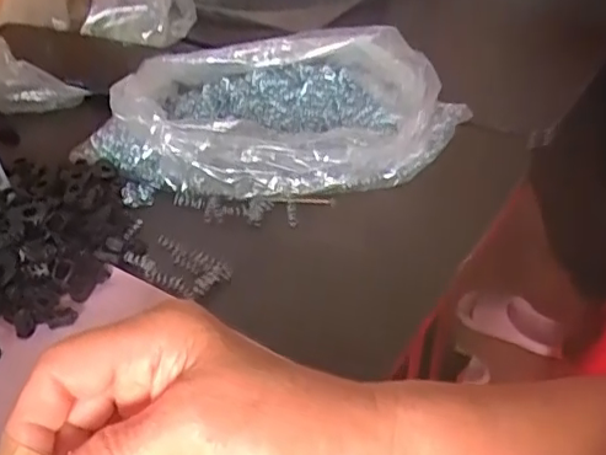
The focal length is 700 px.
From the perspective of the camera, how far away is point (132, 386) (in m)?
0.252

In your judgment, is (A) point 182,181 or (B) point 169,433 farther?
(A) point 182,181

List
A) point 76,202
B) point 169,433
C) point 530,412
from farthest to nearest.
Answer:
point 76,202, point 530,412, point 169,433

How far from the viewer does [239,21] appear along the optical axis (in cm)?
63.1

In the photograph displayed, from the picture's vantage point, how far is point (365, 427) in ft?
0.853

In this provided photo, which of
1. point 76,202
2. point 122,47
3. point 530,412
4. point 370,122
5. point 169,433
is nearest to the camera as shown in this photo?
point 169,433

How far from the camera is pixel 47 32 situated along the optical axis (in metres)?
0.605

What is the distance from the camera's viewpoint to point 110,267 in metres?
0.396

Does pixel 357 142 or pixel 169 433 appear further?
pixel 357 142

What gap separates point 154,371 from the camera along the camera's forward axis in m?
0.249

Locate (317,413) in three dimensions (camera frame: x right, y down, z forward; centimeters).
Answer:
(0.5, 6.7, 25.2)

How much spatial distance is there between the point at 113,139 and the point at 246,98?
9.7 cm

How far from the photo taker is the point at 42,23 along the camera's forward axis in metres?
0.607

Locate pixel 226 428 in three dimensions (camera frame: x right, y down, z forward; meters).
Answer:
(-0.026, 0.068, 0.233)

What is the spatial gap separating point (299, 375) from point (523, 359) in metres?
1.121

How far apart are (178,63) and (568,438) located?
0.354m

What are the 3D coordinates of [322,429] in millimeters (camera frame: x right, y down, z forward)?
(7, 72, 249)

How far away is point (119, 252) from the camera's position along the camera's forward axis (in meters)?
0.403

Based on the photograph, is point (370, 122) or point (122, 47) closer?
point (370, 122)

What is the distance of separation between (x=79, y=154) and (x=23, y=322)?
161 mm

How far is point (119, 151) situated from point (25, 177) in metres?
0.064

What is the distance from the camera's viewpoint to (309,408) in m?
0.251

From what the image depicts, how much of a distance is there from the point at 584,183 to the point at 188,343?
2.748ft
